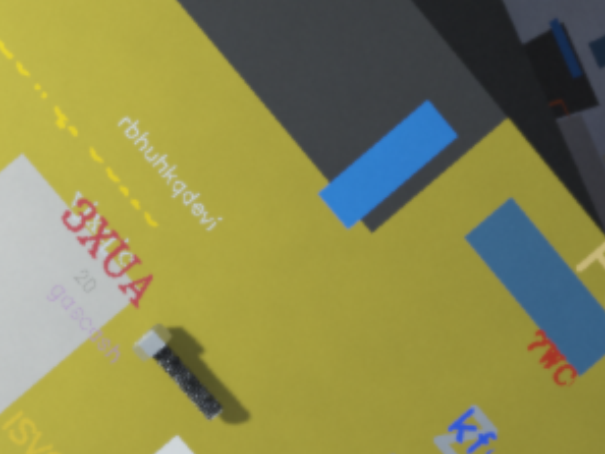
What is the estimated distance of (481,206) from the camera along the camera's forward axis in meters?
0.449

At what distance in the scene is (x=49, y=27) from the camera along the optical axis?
1.380 feet

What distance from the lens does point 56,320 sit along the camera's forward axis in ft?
1.373

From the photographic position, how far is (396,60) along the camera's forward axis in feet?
1.456

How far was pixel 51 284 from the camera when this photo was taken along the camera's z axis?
16.48 inches

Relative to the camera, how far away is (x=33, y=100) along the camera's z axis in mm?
419

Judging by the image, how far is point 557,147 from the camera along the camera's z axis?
117.3 cm
